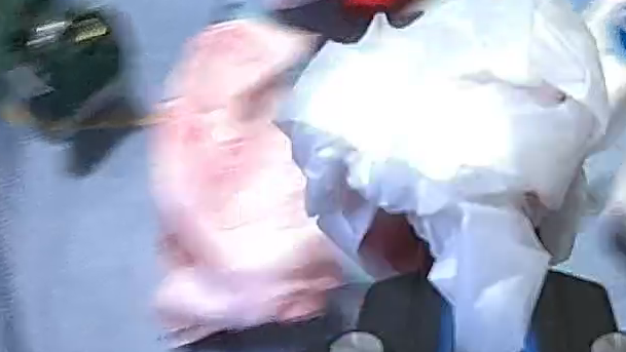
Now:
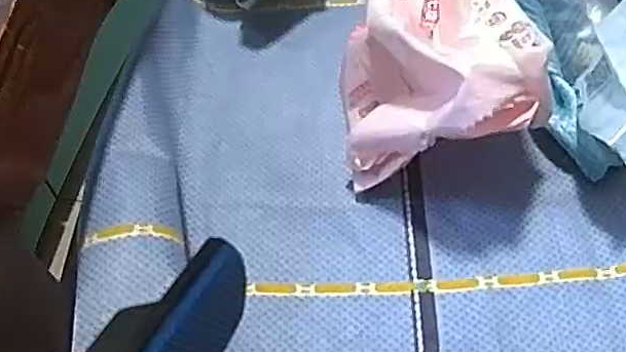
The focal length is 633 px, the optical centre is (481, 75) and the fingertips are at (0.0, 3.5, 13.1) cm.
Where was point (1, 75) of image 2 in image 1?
out of view
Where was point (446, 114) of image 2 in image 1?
[231, 306]
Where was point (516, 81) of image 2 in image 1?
[295, 274]
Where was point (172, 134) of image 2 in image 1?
[5, 288]
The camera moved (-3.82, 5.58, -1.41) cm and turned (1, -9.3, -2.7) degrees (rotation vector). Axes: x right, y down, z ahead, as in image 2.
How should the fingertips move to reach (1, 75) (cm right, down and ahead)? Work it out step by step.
Match in image 1: out of view, so can't triangulate
Depth ≈ 13.9 cm
Right of the camera ≈ -13.4 cm
Down from the camera ≈ 0.0 cm
From the fingertips = (right, down, depth) - fingertips = (-13.4, 0.0, 13.9) - (0.0, 3.5, 13.1) = (-13.4, -3.5, 0.8) cm
Would closing now pinch that exact spot? no
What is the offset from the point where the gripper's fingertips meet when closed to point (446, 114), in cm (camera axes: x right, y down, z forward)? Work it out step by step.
Match in image 1: (231, 306)
Lens distortion: too large to triangulate
Depth ≈ 19.0 cm
Right of the camera = (x - centre x) * depth / focal length = (446 - 481) * 19.0 / 633 = -1.1 cm
Down from the camera = (y - centre y) * depth / focal length = (114 - 75) * 19.0 / 633 = 1.2 cm
From the fingertips = (right, down, depth) - fingertips = (-1.1, 1.2, 19.0) - (0.0, 3.5, 13.1) = (-1.1, -2.3, 5.9) cm
Would closing now pinch that exact spot? no
